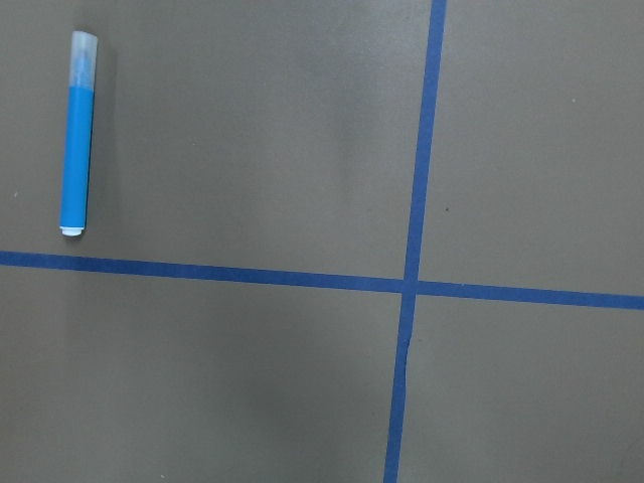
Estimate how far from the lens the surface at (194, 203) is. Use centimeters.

32.4 centimeters

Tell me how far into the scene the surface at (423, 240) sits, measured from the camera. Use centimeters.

32.9 centimeters

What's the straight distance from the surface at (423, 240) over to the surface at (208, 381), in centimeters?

18.4 centimeters

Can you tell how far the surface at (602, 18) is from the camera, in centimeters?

31.9 centimeters

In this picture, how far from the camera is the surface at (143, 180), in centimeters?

32.1 centimeters

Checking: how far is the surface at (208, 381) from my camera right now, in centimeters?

33.5 centimeters

